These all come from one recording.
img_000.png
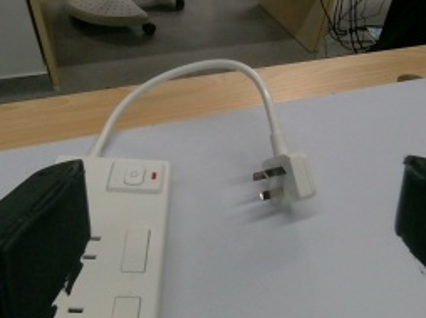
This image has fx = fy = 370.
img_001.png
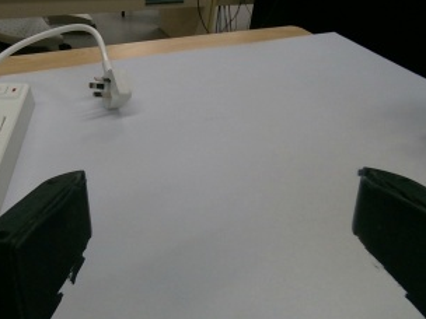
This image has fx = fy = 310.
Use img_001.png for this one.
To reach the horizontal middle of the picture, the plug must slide right.
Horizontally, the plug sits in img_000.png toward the right.
